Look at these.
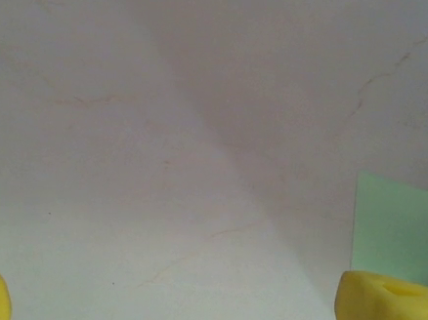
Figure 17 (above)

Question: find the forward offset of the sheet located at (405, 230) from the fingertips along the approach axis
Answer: 13.6 centimetres

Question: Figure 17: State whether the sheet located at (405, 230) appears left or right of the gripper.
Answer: Right

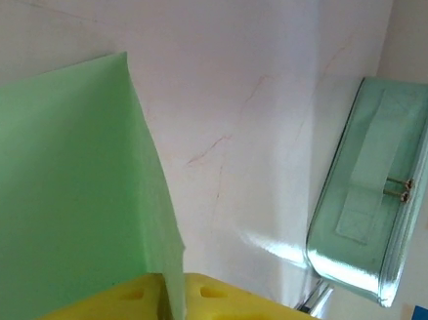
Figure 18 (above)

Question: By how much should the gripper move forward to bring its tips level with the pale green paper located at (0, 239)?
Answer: 2.2 centimetres

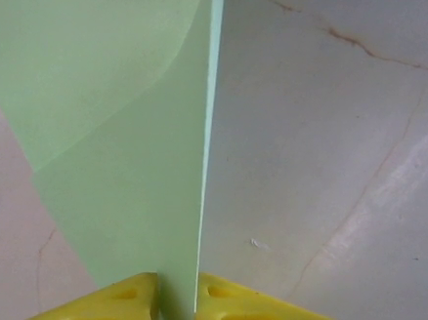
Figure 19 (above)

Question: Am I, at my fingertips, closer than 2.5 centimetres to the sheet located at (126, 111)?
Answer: No

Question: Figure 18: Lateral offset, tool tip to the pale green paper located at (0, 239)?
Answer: 5.1 centimetres to the left

